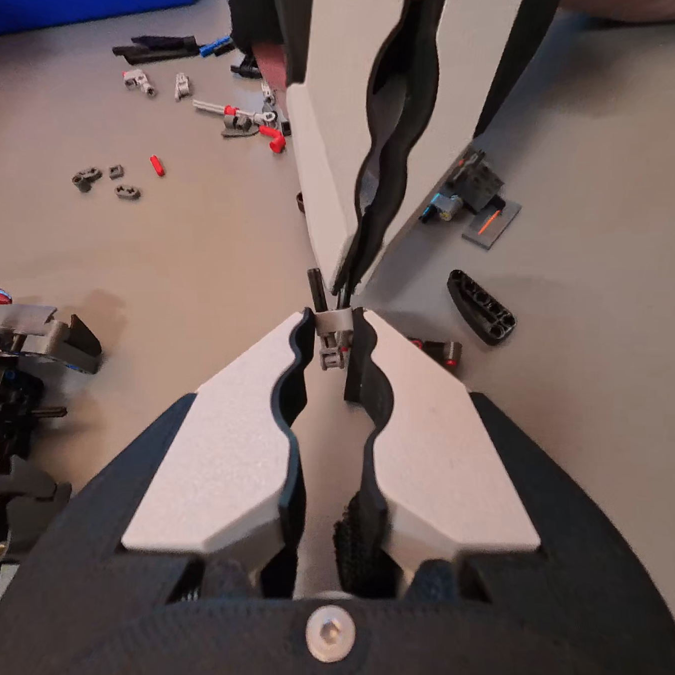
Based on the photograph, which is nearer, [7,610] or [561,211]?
[7,610]

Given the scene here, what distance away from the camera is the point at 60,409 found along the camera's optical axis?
178mm

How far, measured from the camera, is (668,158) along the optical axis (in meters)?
0.222

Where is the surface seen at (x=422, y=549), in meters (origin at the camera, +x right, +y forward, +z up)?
(0.014, 0.065, -0.035)

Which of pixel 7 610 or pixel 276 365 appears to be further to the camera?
pixel 276 365

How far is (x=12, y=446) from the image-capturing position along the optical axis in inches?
6.98

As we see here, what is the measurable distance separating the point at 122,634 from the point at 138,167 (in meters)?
0.276

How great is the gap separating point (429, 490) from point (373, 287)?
0.146m

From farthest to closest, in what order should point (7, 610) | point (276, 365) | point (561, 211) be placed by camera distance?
point (561, 211), point (276, 365), point (7, 610)

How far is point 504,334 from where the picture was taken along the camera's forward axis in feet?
0.591

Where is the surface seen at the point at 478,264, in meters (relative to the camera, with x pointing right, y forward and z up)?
(0.072, 0.207, 0.037)

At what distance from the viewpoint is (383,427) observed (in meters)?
0.092

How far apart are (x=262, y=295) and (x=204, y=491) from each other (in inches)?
5.94

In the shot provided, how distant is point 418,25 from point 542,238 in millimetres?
125

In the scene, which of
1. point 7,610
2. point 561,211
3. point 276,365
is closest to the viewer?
point 7,610

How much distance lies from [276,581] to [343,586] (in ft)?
0.087

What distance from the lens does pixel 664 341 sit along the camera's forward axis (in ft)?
0.593

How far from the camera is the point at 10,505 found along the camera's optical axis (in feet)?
0.488

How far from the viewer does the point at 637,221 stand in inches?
8.19

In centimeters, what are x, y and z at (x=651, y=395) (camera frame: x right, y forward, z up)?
(13.3, 17.1, -2.5)

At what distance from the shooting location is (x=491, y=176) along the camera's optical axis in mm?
210

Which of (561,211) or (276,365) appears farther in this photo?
(561,211)

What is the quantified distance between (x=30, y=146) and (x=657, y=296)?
386 millimetres
